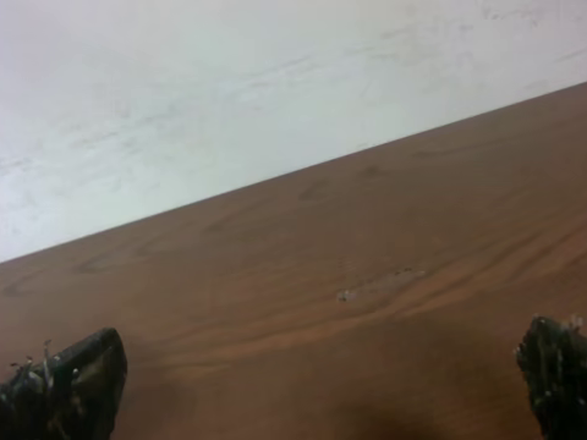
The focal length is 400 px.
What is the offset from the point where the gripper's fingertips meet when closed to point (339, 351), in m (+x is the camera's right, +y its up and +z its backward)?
(0.031, -0.067, -0.209)

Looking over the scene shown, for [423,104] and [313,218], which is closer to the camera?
[313,218]

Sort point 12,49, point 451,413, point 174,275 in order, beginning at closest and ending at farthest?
1. point 451,413
2. point 174,275
3. point 12,49

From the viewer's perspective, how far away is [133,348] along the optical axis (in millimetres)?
381

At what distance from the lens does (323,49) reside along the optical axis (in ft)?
1.723

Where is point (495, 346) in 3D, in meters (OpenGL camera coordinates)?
(0.139, -0.087, -0.264)

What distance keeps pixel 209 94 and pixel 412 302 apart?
391 millimetres

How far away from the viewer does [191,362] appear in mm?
344

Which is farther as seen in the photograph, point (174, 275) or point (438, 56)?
point (438, 56)

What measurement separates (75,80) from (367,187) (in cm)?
40.8

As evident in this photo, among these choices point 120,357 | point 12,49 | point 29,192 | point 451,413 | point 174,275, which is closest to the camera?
point 120,357

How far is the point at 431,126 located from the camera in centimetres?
58.3

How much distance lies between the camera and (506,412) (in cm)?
22.6

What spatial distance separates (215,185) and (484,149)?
1.255 ft

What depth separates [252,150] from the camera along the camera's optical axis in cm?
58.8

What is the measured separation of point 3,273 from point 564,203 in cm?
75.2

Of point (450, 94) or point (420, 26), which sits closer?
point (420, 26)

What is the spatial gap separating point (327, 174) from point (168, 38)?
0.274 meters

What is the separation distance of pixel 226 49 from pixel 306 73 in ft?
0.357

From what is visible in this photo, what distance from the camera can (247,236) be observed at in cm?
49.4

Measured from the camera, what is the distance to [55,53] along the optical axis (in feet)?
1.692

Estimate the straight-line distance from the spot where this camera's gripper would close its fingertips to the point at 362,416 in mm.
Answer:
188

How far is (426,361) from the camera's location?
27.3 cm

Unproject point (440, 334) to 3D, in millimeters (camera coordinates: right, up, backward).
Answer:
(109, -84, -287)

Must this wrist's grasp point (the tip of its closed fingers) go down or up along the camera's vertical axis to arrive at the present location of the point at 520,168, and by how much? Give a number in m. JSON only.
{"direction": "up", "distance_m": 0.093}

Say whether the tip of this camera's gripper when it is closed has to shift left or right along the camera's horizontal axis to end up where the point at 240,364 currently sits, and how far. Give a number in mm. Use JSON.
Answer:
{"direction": "left", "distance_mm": 47}

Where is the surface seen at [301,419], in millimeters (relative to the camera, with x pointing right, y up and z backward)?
(6, -134, -266)
